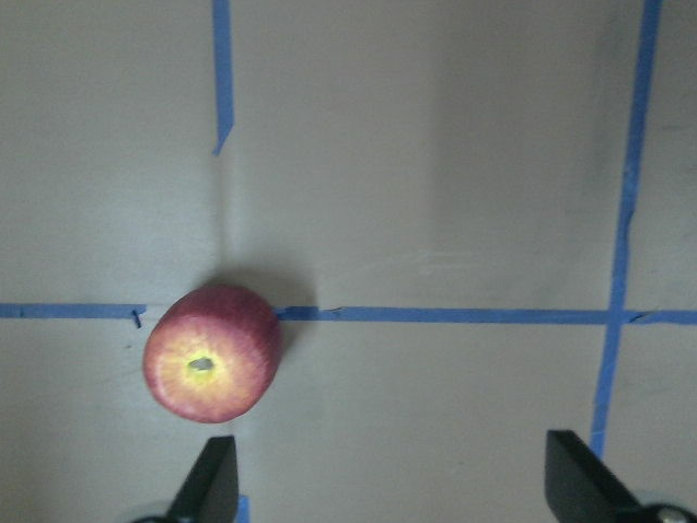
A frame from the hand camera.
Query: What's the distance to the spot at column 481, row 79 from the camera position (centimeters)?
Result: 29.1 centimeters.
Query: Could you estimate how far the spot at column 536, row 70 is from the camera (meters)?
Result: 0.290 meters.
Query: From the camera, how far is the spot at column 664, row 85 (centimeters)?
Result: 29.2 centimeters.
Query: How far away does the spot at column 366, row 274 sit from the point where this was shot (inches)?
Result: 12.5 inches.
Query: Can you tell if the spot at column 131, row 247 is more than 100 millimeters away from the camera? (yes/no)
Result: Yes.
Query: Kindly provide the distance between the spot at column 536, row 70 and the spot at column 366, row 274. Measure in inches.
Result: 6.1 inches.
